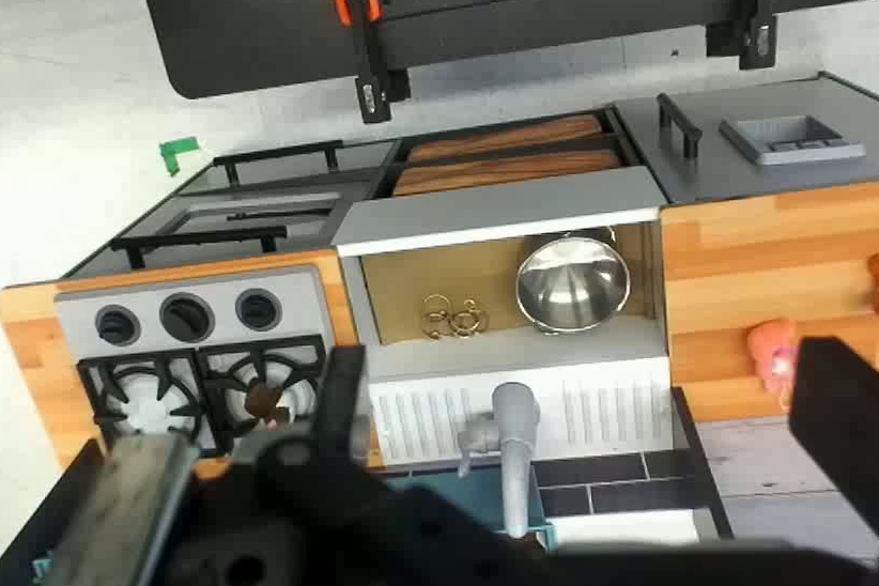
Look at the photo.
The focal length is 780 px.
Input: If the robot kept only the left half of the image, would the pink-orange bear still be visible? Format: JSON
Output: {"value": "no"}
Input: Would the pink-orange bear survive a crop that discards the right half of the image? Format: JSON
Output: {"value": "no"}
Input: If the camera pans right, does the shiny silver pot at (574, 287) leave the frame earlier or later than whatever is at the centre right now? Format: JSON
Output: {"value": "later"}
Input: With sorted(objs, key=lambda o: o.x), would the shiny silver pot at (574, 287) appear after or before a detection at the image's centre column? Format: JSON
Output: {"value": "after"}
